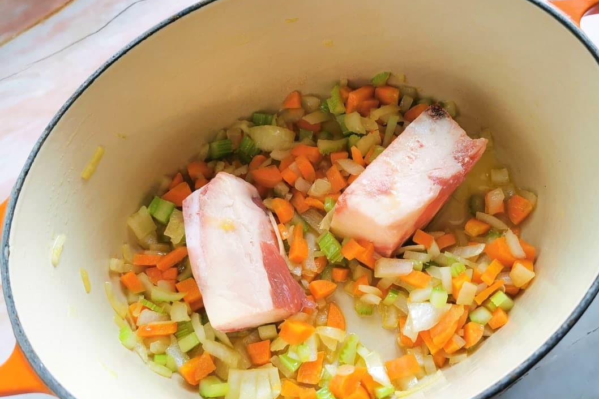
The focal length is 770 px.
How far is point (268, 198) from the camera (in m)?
0.426
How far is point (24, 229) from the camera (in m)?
0.347
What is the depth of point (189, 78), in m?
0.395
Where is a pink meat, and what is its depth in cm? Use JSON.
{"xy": [237, 257], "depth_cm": 38.3}
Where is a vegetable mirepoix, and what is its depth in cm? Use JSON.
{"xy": [319, 262], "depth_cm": 40.6}
